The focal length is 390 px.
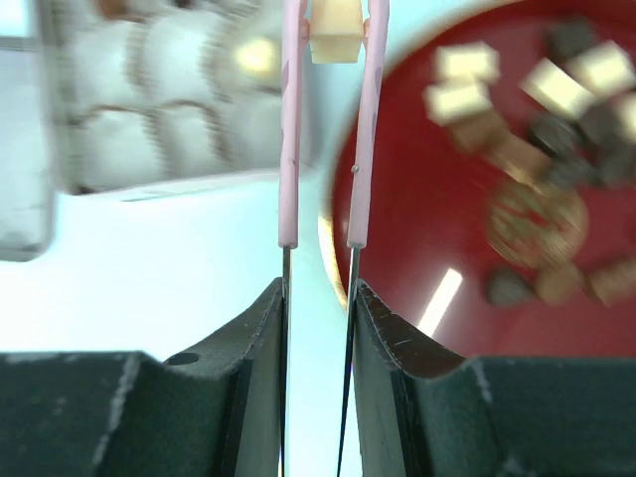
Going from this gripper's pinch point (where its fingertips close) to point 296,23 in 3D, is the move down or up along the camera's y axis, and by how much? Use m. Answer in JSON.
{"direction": "up", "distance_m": 0.085}

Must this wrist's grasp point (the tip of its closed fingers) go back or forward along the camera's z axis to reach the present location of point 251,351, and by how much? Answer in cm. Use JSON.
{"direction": "back", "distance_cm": 7.0}

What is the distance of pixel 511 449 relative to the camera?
3.0cm

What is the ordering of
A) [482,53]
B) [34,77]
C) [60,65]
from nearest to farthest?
[482,53]
[60,65]
[34,77]

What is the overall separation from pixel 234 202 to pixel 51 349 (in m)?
0.212

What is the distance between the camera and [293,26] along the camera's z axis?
12.0 centimetres

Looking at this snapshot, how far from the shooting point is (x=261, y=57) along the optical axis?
279 mm

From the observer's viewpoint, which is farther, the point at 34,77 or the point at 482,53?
the point at 34,77

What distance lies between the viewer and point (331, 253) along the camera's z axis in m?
0.278

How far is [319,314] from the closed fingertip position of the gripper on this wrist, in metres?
0.163

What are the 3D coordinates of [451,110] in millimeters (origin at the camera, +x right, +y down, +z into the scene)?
(90, -90, 268)

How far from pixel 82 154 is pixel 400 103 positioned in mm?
244

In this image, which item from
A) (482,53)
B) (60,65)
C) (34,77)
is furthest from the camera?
(34,77)

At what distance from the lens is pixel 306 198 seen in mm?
302

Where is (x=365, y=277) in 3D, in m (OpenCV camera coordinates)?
(0.033, 0.028, 0.298)

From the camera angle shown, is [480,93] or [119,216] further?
[119,216]

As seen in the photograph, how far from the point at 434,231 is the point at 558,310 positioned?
0.108 metres

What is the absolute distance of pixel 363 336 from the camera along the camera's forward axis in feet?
0.329

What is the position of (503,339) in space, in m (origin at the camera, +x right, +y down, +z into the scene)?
(0.135, 0.074, 0.289)

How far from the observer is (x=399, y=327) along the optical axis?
9.4cm

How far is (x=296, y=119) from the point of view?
120 mm

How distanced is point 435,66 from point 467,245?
132mm

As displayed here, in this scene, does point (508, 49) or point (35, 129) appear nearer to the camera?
point (508, 49)

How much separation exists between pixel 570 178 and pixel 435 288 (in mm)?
119

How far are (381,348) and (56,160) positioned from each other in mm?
287

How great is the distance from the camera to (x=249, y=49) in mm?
281

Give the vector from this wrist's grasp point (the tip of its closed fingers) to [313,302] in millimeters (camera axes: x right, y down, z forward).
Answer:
(-6, 32, 158)
